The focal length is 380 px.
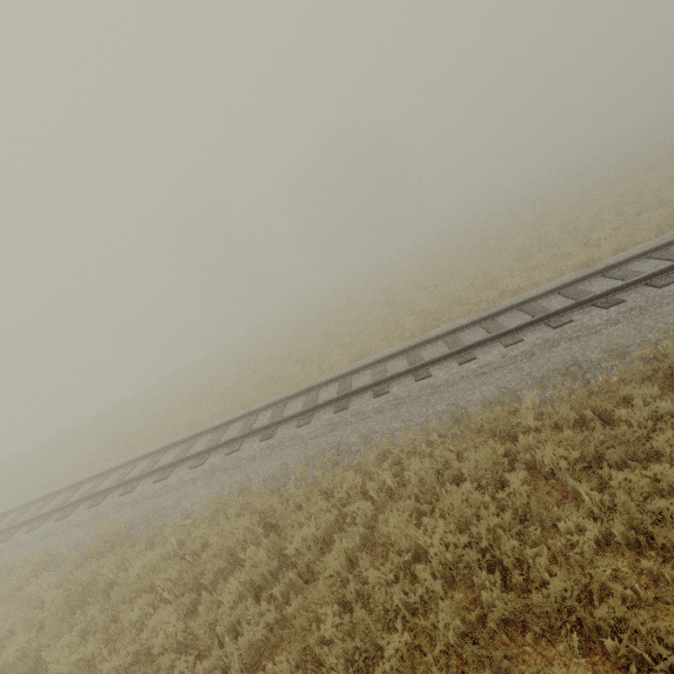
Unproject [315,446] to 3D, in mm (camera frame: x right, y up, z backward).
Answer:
(-501, -2523, -8641)

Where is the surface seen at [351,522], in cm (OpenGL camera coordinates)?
(23, -319, -643)

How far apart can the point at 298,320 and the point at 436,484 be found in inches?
829

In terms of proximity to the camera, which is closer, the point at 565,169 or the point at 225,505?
the point at 225,505

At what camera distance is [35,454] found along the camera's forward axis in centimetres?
2505

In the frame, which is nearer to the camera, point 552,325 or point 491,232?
point 552,325

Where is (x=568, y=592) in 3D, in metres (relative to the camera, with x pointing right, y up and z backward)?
(2.29, -2.53, -3.78)

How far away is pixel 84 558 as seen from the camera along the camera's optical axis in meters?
8.99

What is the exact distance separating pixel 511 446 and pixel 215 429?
9.07m

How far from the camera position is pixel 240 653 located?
5.03 m

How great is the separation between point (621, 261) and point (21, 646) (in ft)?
51.4

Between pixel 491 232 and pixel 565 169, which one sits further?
pixel 565 169

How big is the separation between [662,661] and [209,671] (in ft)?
16.6

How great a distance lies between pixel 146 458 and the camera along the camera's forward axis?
12.6 meters

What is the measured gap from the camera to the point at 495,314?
34.4 ft

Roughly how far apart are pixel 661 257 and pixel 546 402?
565cm

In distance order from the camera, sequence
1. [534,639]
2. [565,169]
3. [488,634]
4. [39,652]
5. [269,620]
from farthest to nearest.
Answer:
1. [565,169]
2. [39,652]
3. [269,620]
4. [488,634]
5. [534,639]

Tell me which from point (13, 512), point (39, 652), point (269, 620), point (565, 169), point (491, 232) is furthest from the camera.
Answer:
point (565, 169)

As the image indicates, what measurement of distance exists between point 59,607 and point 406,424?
8.21m
